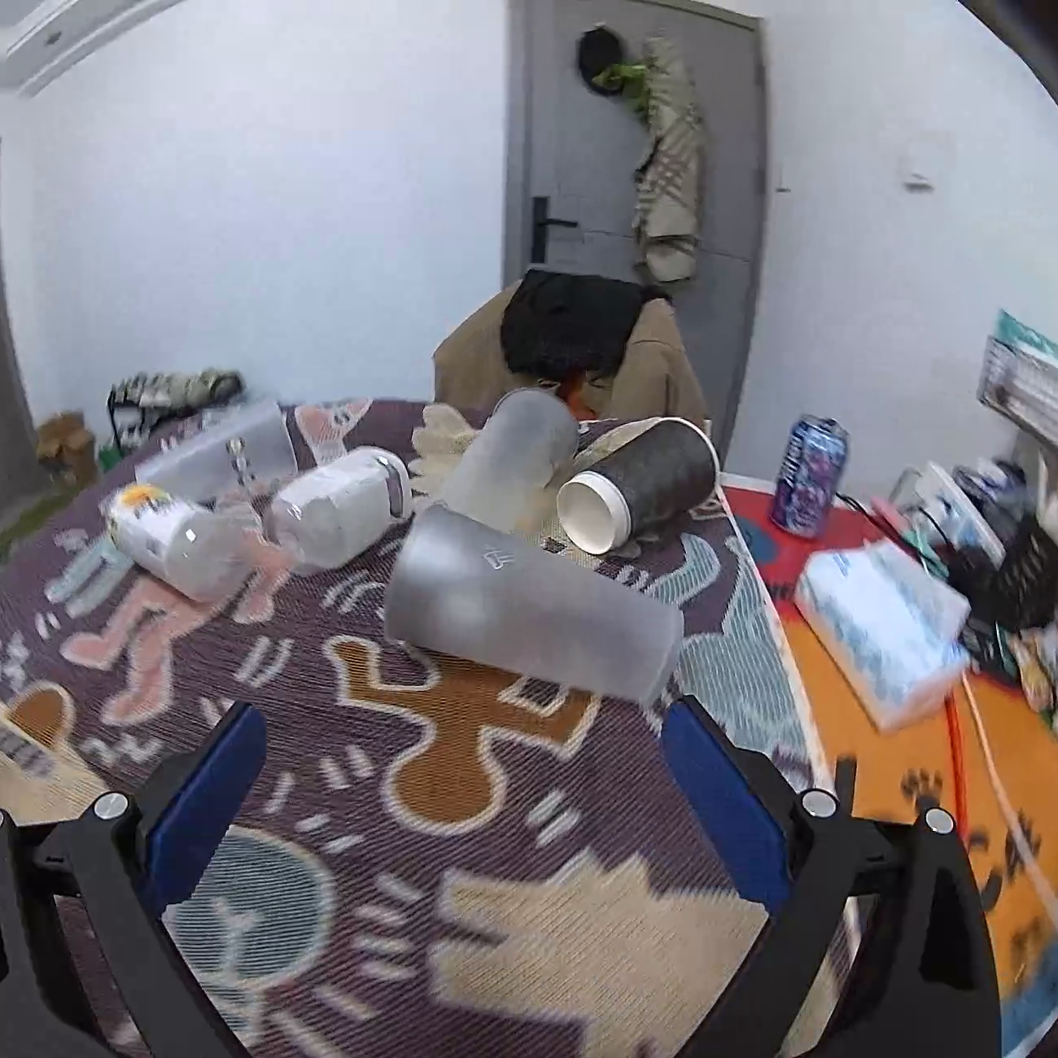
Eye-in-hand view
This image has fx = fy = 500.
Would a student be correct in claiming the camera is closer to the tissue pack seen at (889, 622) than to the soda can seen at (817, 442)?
yes
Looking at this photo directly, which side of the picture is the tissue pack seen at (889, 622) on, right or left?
right
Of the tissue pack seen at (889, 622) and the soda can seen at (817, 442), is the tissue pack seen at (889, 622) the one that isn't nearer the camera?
no
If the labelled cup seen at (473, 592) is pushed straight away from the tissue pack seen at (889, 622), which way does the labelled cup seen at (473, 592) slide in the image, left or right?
left
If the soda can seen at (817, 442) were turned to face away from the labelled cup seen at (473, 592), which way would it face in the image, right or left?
right
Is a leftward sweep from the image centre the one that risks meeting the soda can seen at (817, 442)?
no
